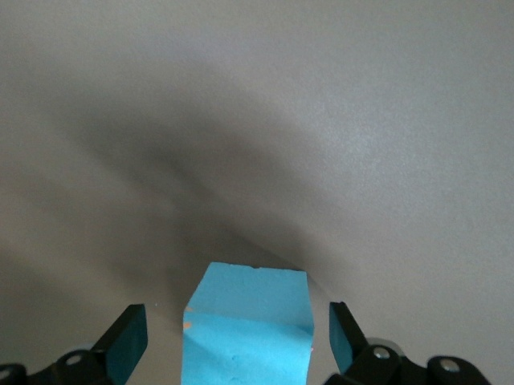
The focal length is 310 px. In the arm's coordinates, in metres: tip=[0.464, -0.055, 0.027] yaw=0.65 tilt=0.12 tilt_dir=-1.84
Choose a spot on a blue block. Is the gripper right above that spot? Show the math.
Blue block: at (249, 324)
Going straight down, the gripper lands at: (238, 306)
Error right in the image: about 0.009 m
Error up in the image: about 0.007 m (measured parallel to the ground, though from here the point appears below the landing spot)
Image right, in the arm's axes = (cos(yaw), sin(yaw)) = (cos(0.65), sin(0.65)) = (0.796, 0.605)
Image up, in the arm's axes = (-sin(yaw), cos(yaw)) = (-0.605, 0.796)
Move = error right * image right + error up * image up = 0.009 * (0.796, 0.605) + 0.007 * (-0.605, 0.796) = (0.003, 0.011) m
Target = tip + move = (0.464, -0.055) + (0.003, 0.011) = (0.467, -0.044) m
Length of the move = sqrt(0.003^2 + 0.011^2) = 0.011 m
Lined up (within 0.02 m)? 0.011 < 0.02, so yes
